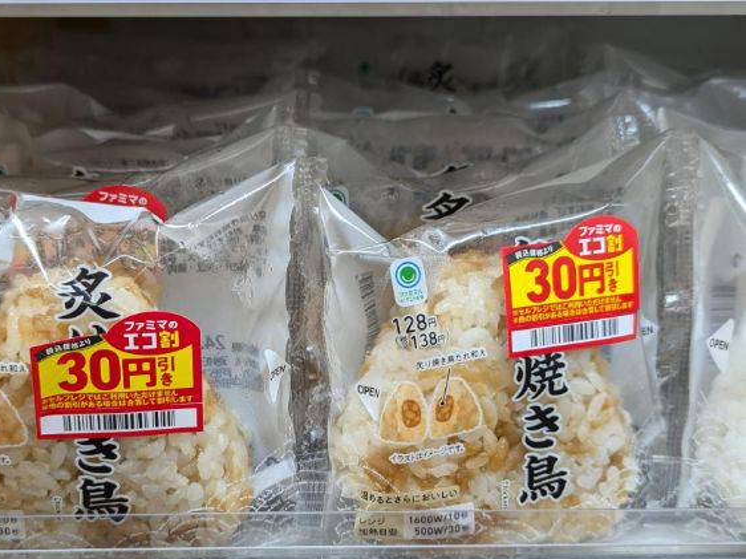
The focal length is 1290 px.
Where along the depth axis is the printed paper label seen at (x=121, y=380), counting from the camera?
354 millimeters.

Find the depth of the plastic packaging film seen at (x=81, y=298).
358 millimeters.

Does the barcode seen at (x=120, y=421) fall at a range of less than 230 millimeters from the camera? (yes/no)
No.

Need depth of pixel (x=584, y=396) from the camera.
363 millimeters.

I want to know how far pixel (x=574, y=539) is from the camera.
366 millimeters.

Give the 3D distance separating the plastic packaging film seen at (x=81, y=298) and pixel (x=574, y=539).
155 millimeters.

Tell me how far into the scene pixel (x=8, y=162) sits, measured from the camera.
467 millimeters.

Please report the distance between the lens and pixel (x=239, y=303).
391 millimeters.

